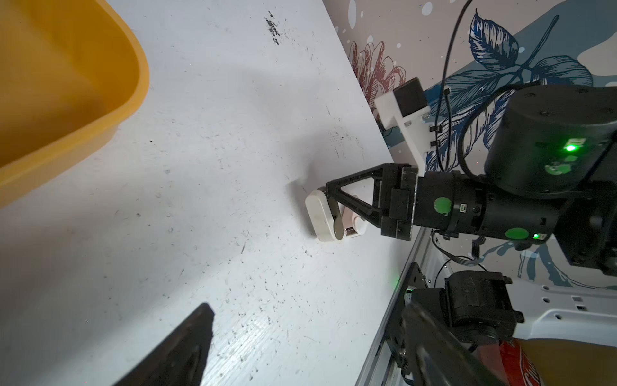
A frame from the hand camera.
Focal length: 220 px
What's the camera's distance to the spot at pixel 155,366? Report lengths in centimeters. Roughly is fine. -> about 6 centimeters
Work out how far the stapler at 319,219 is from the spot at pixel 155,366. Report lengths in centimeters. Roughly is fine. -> about 22 centimeters
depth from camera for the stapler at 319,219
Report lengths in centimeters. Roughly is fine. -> about 28 centimeters
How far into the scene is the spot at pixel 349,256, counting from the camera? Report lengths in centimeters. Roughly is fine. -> about 33 centimeters
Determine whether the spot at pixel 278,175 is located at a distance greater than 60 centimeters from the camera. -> no
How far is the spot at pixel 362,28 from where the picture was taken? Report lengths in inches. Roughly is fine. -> about 24 inches
